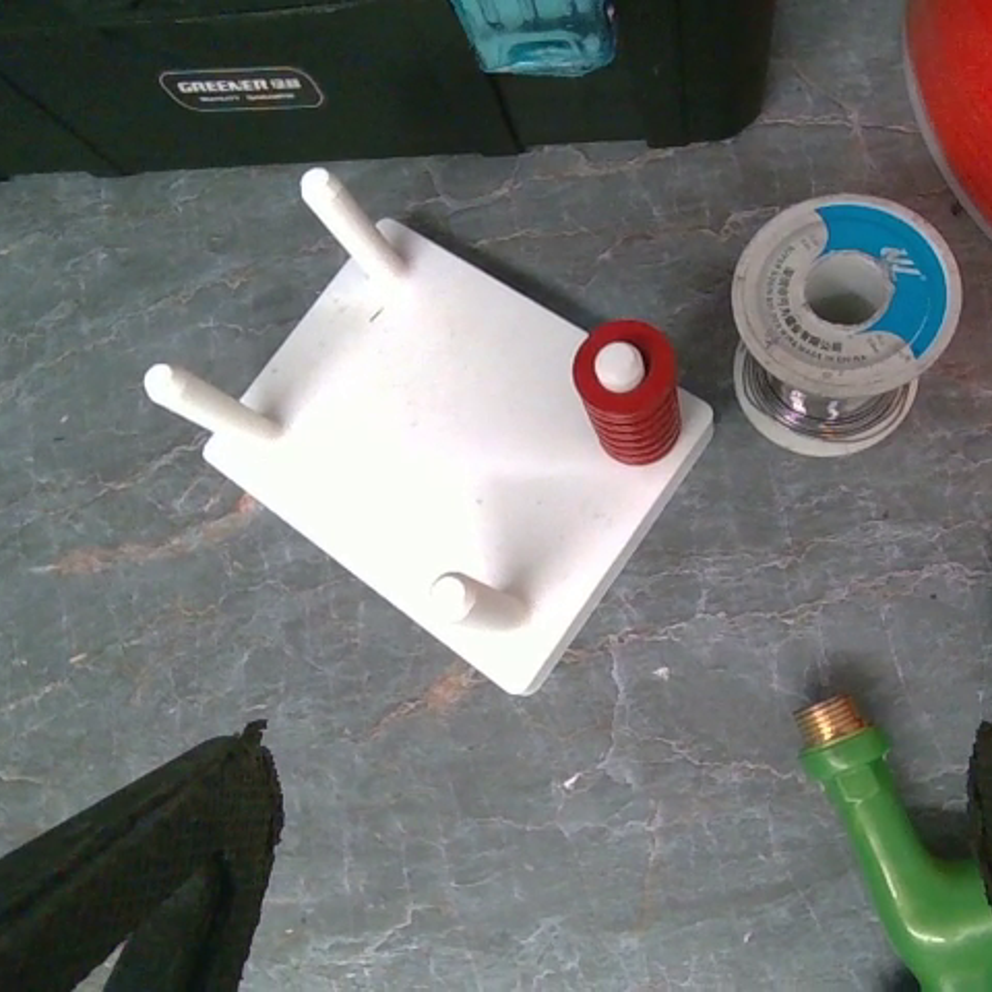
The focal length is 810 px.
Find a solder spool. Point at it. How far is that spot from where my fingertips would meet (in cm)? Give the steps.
Where the fingertips would meet: at (601, 769), depth ≈ 9.6 cm
Solder spool: at (844, 284), depth ≈ 23.6 cm
Ahead = object depth - fingertip depth = 23.6 - 9.6 = 14.0 cm
Right of the fingertips ≈ 7.3 cm
Down from the fingertips ≈ -9.4 cm
Distance = √(ahead² + right² + down²) = √(14.0² + 7.3² + (-9.4)²) = 18.4 cm
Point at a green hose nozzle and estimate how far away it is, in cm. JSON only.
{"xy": [937, 918], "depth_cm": 22.3}
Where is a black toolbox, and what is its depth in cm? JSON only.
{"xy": [110, 87], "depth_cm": 29.5}
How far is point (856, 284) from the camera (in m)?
0.235
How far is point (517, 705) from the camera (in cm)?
27.9
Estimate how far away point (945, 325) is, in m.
0.226
